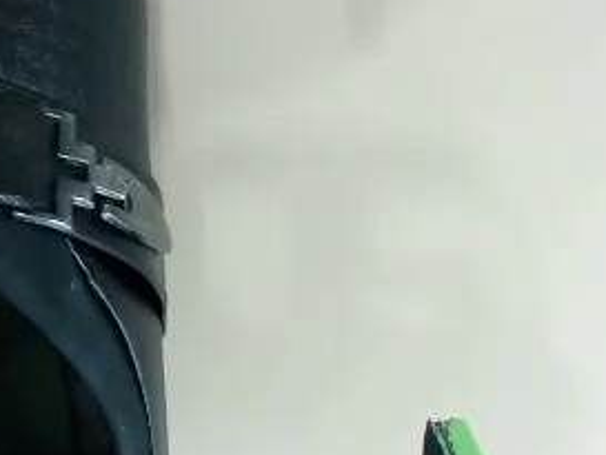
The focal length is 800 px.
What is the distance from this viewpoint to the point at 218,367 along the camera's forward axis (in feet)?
0.764

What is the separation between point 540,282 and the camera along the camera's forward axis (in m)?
0.240

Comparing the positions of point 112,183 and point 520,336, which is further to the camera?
point 520,336

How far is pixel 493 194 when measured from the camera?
0.229 metres

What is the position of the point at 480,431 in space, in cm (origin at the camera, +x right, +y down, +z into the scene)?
(5.9, 6.6, 25.3)

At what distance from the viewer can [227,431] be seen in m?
0.240

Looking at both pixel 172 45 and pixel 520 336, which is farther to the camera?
pixel 520 336

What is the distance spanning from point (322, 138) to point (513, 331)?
0.087 m

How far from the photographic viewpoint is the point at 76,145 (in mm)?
138

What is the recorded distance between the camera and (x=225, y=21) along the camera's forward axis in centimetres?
20.4

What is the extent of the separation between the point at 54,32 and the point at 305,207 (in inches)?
3.76

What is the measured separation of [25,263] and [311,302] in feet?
0.386

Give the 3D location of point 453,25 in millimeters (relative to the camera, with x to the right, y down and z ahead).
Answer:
(43, -54, 214)

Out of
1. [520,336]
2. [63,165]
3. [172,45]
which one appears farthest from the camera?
[520,336]

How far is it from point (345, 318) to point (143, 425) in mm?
94

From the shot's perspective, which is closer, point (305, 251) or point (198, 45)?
point (198, 45)

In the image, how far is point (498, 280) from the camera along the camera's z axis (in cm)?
23.8

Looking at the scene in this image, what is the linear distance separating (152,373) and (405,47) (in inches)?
4.41

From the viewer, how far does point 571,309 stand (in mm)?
245

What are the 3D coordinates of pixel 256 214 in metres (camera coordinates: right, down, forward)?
(-0.013, -0.004, 0.221)

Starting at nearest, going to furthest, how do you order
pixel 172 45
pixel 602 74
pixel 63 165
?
pixel 63 165 → pixel 172 45 → pixel 602 74

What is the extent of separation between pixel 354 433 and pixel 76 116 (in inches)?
5.73

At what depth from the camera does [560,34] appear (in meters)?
0.219
